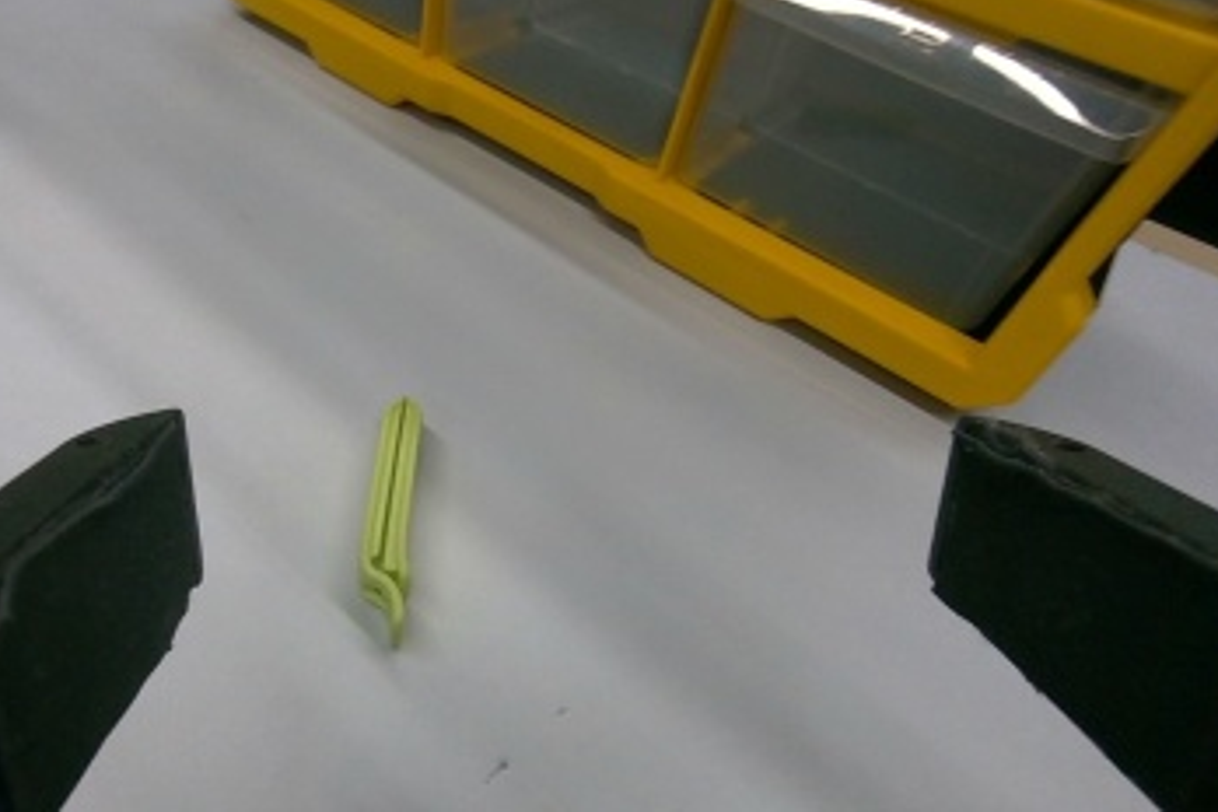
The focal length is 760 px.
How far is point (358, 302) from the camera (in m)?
0.252
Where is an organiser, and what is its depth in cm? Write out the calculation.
Position in the image: (911, 141)
Edge pixels: (868, 280), (959, 27)
Size in the image = √((959 − 868)² + (280 − 27)²) = 269 px
Physical size ≈ 8.1 cm
Depth = focal length × physical size ÷ size in the image = 760 × 8.1 ÷ 269 = 22.9 cm
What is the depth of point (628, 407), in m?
0.235
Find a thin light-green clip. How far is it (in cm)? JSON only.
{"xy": [390, 505], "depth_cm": 18.3}
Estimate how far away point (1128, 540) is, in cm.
6.7
